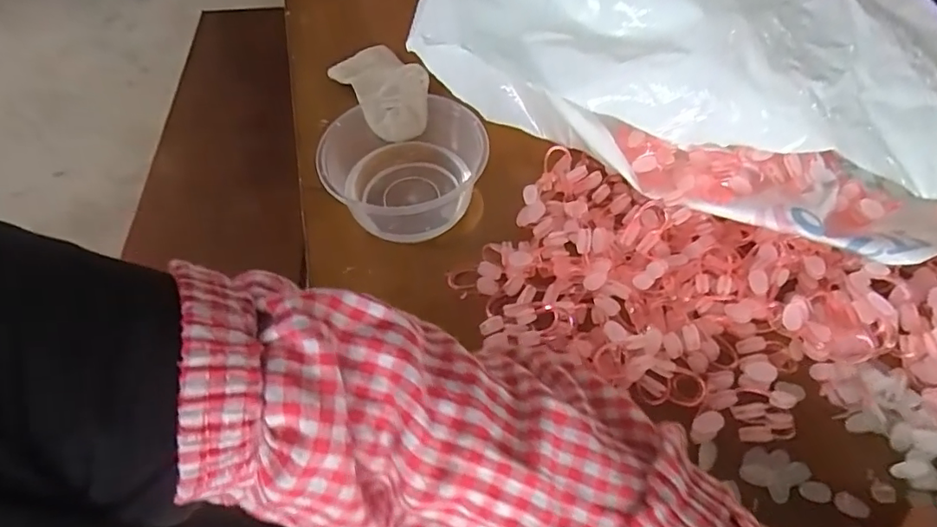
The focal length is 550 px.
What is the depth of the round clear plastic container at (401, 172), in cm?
40.6
